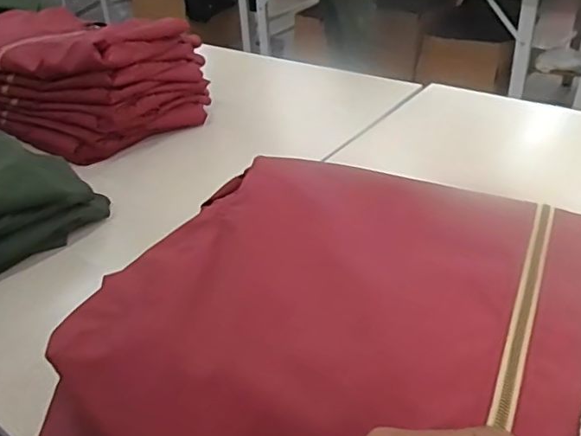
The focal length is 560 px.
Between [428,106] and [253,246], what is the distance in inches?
37.73

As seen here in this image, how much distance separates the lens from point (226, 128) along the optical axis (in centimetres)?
124.4

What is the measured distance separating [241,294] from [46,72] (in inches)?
33.91

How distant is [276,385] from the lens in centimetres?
34.9

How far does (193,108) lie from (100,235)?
0.414m

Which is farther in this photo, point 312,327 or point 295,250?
point 295,250

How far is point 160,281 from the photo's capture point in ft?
1.372

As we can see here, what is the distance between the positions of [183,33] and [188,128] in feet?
0.676

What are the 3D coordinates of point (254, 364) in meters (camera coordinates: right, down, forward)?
(-0.024, 0.096, 0.359)

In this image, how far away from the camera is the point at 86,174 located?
1.036 meters

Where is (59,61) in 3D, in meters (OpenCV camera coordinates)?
(-0.446, -0.299, 1.058)

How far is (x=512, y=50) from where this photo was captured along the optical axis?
2503 millimetres

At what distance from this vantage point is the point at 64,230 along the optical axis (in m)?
0.866

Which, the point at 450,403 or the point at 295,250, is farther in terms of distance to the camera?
the point at 295,250

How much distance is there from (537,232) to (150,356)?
325 mm

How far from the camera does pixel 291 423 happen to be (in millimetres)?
338

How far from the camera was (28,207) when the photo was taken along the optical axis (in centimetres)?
82.6

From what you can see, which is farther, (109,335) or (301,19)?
(301,19)

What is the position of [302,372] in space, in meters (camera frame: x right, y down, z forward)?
(0.007, 0.100, 0.356)

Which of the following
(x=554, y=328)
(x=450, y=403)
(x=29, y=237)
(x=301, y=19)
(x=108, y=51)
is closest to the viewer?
(x=450, y=403)

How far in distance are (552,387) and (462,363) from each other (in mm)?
54

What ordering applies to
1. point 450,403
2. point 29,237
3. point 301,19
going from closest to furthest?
point 450,403 → point 29,237 → point 301,19

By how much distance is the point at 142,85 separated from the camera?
1.104 meters
